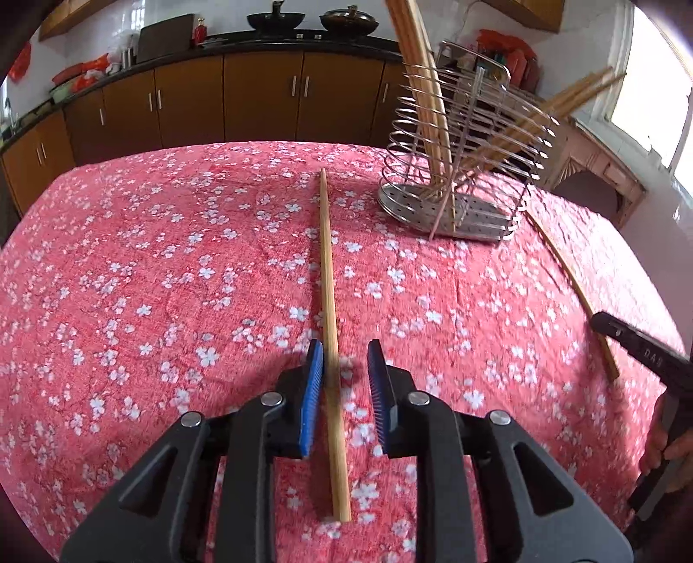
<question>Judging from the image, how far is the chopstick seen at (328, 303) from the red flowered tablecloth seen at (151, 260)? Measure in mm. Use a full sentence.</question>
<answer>The Euclidean distance from the chopstick seen at (328, 303) to the red flowered tablecloth seen at (151, 260) measures 126 millimeters.</answer>
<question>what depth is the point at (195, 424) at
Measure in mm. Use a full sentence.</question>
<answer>The distance from the camera to the point at (195, 424) is 62 millimeters.</answer>
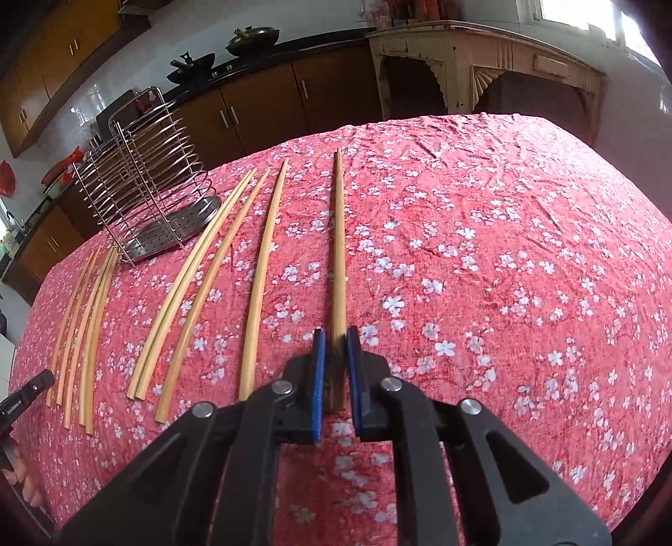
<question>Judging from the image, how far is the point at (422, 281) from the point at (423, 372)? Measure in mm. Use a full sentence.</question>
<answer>The Euclidean distance from the point at (422, 281) to the point at (423, 372) measures 54 millimeters.</answer>
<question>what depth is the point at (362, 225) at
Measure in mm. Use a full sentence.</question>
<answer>The distance from the camera to the point at (362, 225) is 182 millimeters.</answer>
